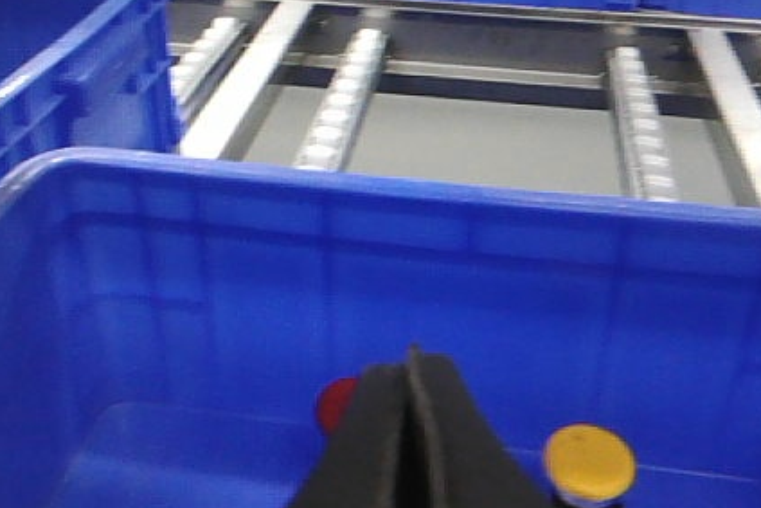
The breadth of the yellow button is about 38 mm.
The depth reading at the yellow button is 381 mm.
